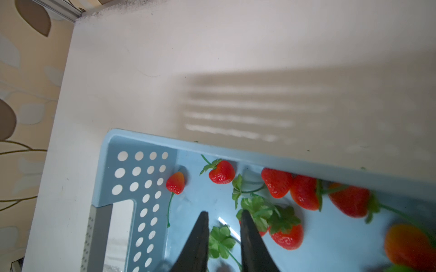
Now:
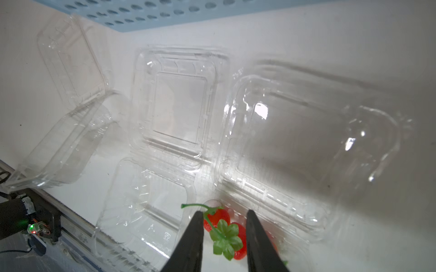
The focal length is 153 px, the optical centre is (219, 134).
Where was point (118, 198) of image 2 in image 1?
out of view
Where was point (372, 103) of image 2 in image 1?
out of view
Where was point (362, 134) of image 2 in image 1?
out of view
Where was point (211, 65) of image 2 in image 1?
out of view
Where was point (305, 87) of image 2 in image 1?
out of view
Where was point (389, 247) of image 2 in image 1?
out of view
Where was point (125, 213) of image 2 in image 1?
out of view
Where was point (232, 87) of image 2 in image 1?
out of view
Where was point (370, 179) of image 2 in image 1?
out of view
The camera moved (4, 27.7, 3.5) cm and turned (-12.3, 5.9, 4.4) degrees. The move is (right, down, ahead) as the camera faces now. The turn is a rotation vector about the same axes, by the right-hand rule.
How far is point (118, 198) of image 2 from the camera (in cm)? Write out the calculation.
Match in image 1: out of view, so can't triangulate
Depth ≈ 21.5 cm
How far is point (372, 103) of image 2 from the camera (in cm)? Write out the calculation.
Match in image 1: out of view, so can't triangulate
Depth ≈ 10.6 cm
